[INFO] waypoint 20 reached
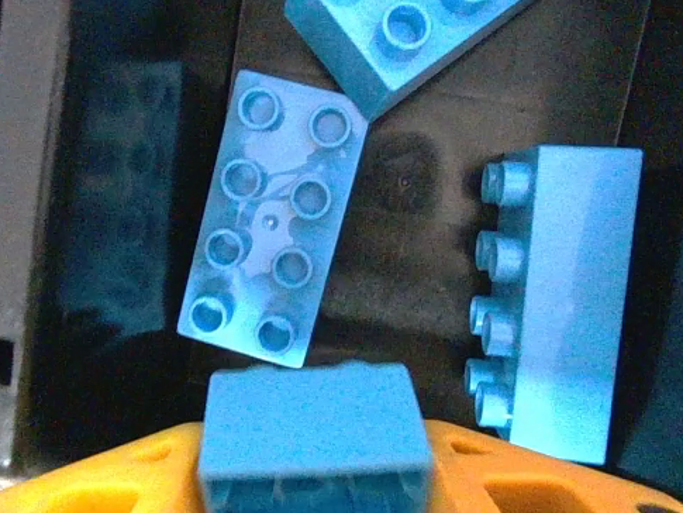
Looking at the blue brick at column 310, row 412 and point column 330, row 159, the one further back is point column 330, row 159.
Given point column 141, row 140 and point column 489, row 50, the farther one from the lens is point column 489, row 50.
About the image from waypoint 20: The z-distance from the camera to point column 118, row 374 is 10.5 centimetres.
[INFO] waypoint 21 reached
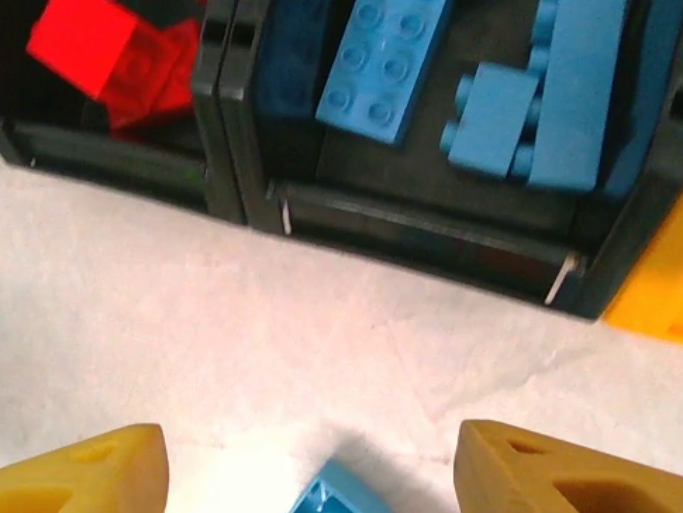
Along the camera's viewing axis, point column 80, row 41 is 18.9 centimetres out.
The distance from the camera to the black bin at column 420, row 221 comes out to 17.4 centimetres.
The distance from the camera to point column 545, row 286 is 17.3 centimetres.
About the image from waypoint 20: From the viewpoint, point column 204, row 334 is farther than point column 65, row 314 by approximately 4.5 centimetres.
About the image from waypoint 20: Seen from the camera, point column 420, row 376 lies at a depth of 15.0 centimetres.
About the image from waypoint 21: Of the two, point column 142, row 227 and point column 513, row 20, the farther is point column 142, row 227.
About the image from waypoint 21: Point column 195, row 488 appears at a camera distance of 24.6 centimetres.
